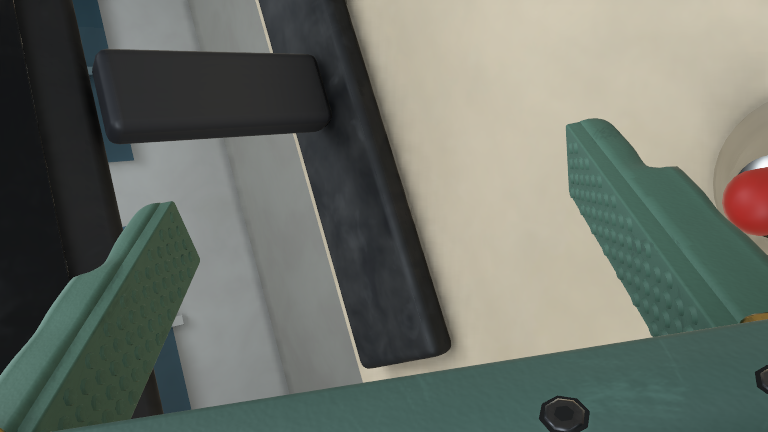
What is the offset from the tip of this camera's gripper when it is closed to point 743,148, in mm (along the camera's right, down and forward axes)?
(194, -31, 158)

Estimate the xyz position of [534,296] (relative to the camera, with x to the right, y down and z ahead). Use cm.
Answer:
(12.1, 6.5, 47.1)

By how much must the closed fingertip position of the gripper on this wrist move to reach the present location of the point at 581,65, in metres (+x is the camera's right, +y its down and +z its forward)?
(0.141, -0.100, 0.255)

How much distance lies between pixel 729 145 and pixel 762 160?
2.19 inches

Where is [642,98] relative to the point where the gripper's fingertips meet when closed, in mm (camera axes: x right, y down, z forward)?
(169, -70, 223)

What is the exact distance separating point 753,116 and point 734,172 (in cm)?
3.5

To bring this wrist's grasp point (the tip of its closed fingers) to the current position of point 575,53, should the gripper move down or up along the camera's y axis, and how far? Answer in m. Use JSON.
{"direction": "up", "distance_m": 0.109}

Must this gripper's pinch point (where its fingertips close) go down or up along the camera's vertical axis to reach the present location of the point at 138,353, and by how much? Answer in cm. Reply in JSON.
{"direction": "down", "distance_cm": 3.4}

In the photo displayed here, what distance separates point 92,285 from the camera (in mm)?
122

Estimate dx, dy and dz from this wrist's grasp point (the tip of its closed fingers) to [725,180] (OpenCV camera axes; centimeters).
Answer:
(19.4, -1.5, 17.3)

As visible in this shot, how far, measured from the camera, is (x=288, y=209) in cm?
246.4

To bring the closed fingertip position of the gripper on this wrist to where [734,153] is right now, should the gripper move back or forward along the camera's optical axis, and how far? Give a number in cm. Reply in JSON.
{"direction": "forward", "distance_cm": 16.8}

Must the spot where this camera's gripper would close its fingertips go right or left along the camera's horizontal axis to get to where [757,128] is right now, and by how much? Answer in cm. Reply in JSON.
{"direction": "right", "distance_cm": 20.1}

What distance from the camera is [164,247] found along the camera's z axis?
0.142 meters

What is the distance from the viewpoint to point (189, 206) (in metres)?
2.736

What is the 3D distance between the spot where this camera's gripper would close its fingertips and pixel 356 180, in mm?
451

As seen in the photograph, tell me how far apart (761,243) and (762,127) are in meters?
0.061

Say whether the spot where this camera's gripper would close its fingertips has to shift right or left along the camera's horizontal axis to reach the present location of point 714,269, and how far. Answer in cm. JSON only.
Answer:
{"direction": "right", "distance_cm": 5.3}

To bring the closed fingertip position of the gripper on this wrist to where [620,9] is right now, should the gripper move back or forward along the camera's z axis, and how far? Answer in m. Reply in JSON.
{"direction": "forward", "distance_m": 0.226}

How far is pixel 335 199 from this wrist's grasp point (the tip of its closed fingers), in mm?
490
